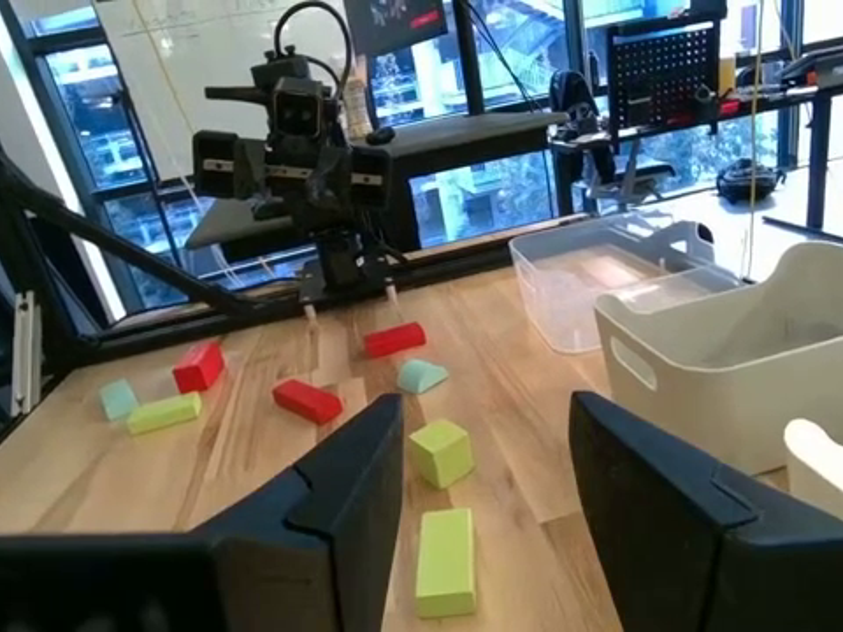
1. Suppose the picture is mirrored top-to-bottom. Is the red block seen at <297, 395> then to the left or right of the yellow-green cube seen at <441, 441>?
Left.
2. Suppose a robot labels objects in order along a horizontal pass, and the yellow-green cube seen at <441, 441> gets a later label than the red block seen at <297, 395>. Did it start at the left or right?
Left.
